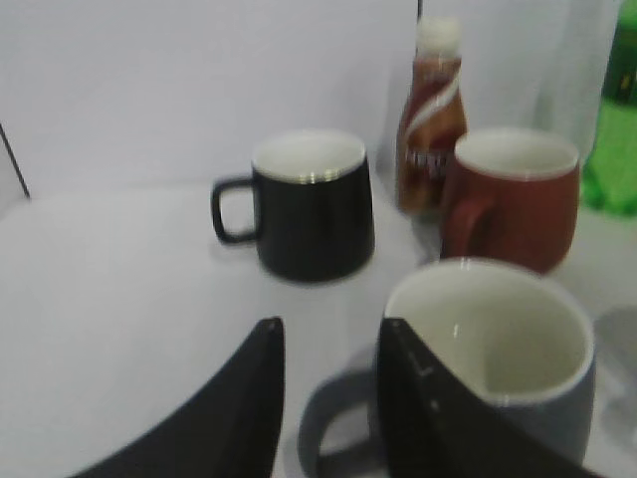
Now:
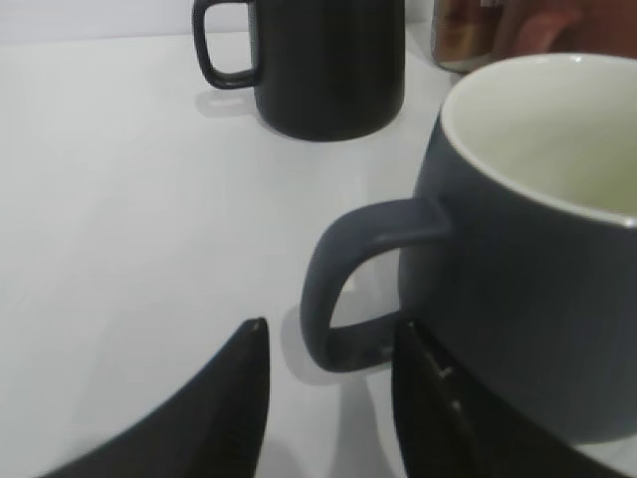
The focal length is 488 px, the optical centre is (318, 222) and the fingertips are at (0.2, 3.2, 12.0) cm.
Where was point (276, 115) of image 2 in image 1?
[274, 262]
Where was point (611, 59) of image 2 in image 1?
[491, 266]
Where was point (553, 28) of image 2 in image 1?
[474, 214]
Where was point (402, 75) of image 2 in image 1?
[372, 230]
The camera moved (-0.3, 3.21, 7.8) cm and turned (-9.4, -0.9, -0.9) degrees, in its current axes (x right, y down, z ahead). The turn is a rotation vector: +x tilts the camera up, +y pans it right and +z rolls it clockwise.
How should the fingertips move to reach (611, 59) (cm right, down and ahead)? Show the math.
Same point in image 1: (491, 266)
Lens distortion: small
Corrected for the turn = (491, 266) rotated by (9.4, 0.9, 0.9) degrees = (499, 189)
Parallax in y = 189 − 59 = 130 px
Pixels from centre = 189 − 222 = -33 px
Depth = (focal length × move down − pixels from centre × move ahead) ÷ parallax = (488 × 3.21 − (-33) × 7.8) ÷ 130 = (1566.48 − (-257.4)) ÷ 130 = 1823.88 ÷ 130 = 14.0 cm
Right of the camera = (x − centre x) × depth ÷ focal length = (611 − 318) × 14.0 ÷ 488 = 8.4 cm
Down from the camera = (y − centre y) × depth ÷ focal length = (59 − 222) × 14.0 ÷ 488 = -4.7 cm
From the fingertips = (right, down, depth) − fingertips = (8.4, -4.7, 14.0) − (0.2, 3.2, 12.0) = (8.2, -7.9, 2.0) cm
Between the fingers? no
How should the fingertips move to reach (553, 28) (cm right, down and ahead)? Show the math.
Same point in image 1: (474, 214)
Lens distortion: small
Corrected for the turn = (474, 214) rotated by (9.4, 0.9, 0.9) degrees = (486, 135)
Parallax in y = 135 − 28 = 107 px
Pixels from centre = 135 − 222 = -87 px
Depth = (focal length × move down − pixels from centre × move ahead) ÷ parallax = (488 × 3.21 − (-87) × 7.8) ÷ 107 = (1566.48 − (-678.6)) ÷ 107 = 2245.08 ÷ 107 = 21.0 cm
Right of the camera ≈ 10.0 cm
Down from the camera ≈ -8.2 cm
From the fingertips = (right, down, depth) − fingertips = (10.0, -8.2, 21.0) − (0.2, 3.2, 12.0) = (9.8, -11.4, 9.0) cm
Between the fingers? no
